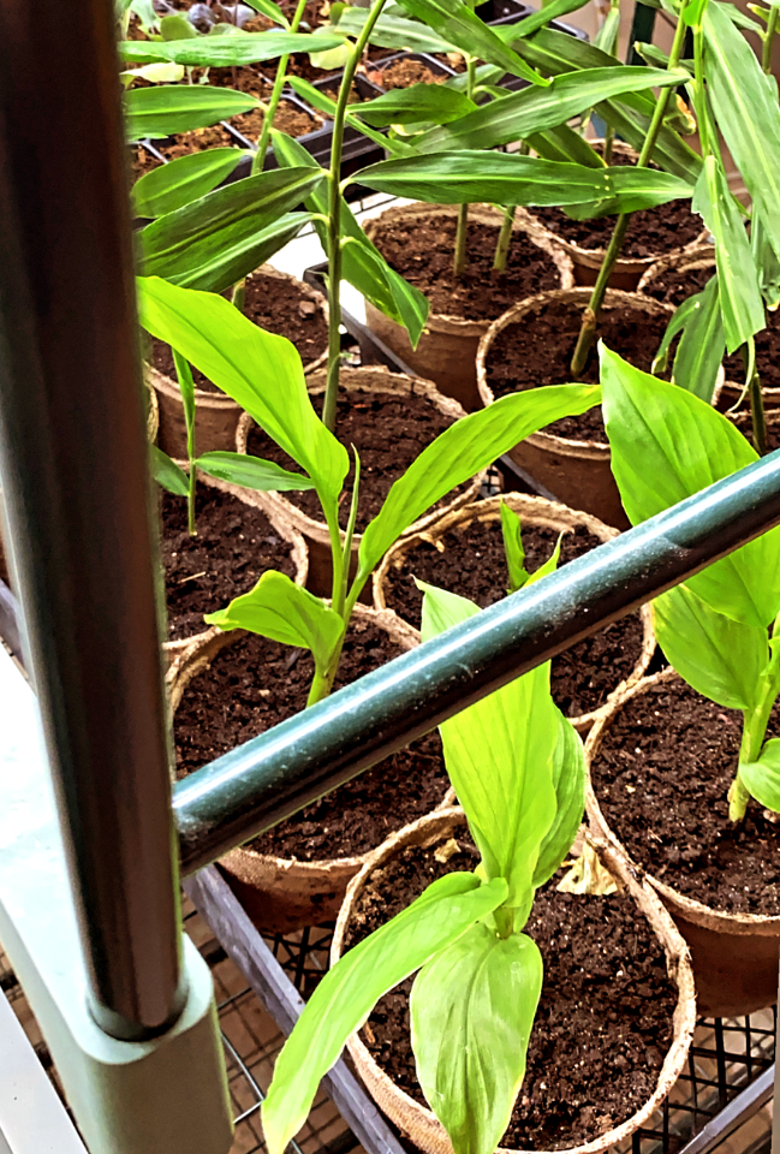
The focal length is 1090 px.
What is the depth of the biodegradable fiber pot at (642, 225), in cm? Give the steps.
Edge pixels: (577, 284), (689, 200)
Physical size ≈ 19.0 cm
Apparent size = √((689 − 577)² + (284 − 200)²) = 140 px
Distance = focal length × physical size / apparent size = 1090 × 19.0 / 140 = 147.9 cm
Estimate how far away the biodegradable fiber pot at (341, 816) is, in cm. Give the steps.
Edge pixels: (242, 633), (300, 930)
Physical size ≈ 24.2 cm
Apparent size = √((300 − 242)² + (930 − 633)²) = 303 px
Distance = focal length × physical size / apparent size = 1090 × 24.2 / 303 = 87.1 cm
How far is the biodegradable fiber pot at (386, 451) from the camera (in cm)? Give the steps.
Edge pixels: (280, 510), (457, 402)
Physical size ≈ 22.6 cm
Apparent size = √((457 − 280)² + (510 − 402)²) = 207 px
Distance = focal length × physical size / apparent size = 1090 × 22.6 / 207 = 119.0 cm
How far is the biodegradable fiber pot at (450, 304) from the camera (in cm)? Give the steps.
Edge pixels: (390, 207), (476, 410)
Physical size ≈ 27.5 cm
Apparent size = √((476 − 390)² + (410 − 207)²) = 220 px
Distance = focal length × physical size / apparent size = 1090 × 27.5 / 220 = 136.2 cm
